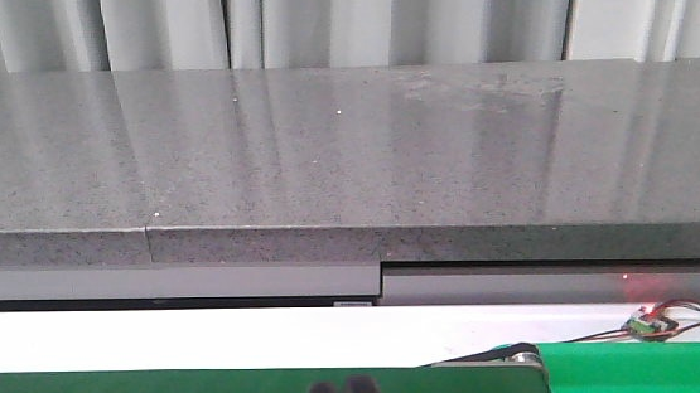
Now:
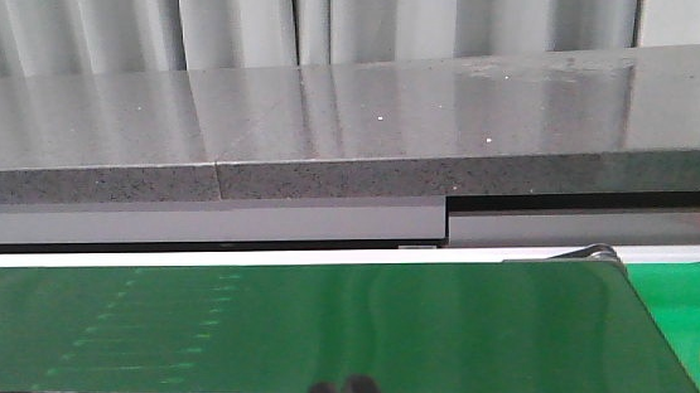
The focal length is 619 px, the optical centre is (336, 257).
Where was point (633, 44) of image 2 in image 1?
[563, 54]
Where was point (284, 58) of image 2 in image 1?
[215, 56]
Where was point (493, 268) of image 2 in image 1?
[424, 375]
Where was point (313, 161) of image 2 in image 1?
[247, 228]
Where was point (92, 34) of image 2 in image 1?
[5, 29]
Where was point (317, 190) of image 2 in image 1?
[252, 255]
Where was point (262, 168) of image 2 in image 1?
[195, 233]
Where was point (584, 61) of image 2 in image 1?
[515, 80]
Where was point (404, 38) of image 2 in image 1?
[339, 40]
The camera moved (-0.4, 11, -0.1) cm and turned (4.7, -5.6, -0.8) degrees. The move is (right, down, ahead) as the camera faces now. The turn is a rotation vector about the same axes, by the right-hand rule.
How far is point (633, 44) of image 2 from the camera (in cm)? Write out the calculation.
In image 1: (563, 54)
Lens distortion: small
Corrected for the turn = (563, 54) rotated by (-4.7, 5.6, 0.8) degrees = (631, 105)
Shift in y = 105 - 44 = 61 px
Pixels from centre = 105 - 257 = -152 px
Depth = (focal length · move down - pixels from centre · move ahead) / shift = (619 · 11 - (-152) · (-0.1)) / 61 = (6809 - 15.2) / 61 = 6793.8 / 61 = 111.4 cm
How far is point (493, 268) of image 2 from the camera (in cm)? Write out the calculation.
In image 1: (424, 375)
Lens distortion: small
Corrected for the turn = (424, 375) rotated by (-4.7, 5.6, 0.8) degrees = (487, 433)
Shift in y = 433 - 268 = 165 px
Pixels from centre = 433 - 257 = 176 px
Depth = (focal length · move down - pixels from centre · move ahead) / shift = (619 · 11 - 176 · (-0.1)) / 165 = (6809 - (-17.6)) / 165 = 6826.6 / 165 = 41.4 cm
